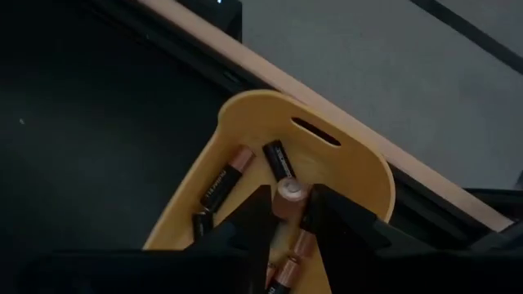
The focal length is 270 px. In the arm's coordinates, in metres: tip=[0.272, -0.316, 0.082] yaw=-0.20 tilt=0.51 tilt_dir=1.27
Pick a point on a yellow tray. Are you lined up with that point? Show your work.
Yellow tray: at (346, 167)
Where the gripper would land: (271, 190)
Error right in the picture ≈ 0.042 m
Error up in the picture ≈ 0.016 m
Picture right, in the arm's axes = (cos(yaw), sin(yaw)) = (cos(-0.20), sin(-0.20)) = (0.980, -0.199)
Picture up, in the arm's axes = (-sin(yaw), cos(yaw)) = (0.199, 0.980)
Move = error right * picture right + error up * picture up = 0.042 * (0.980, -0.199) + 0.016 * (0.199, 0.980) = (0.044, 0.007) m
New position = tip + move = (0.272, -0.316) + (0.044, 0.007) = (0.316, -0.309) m
Length of the move = sqrt(0.044^2 + 0.007^2) = 0.045 m
Lined up (within 0.02 m)? 0.045 >= 0.02, so no
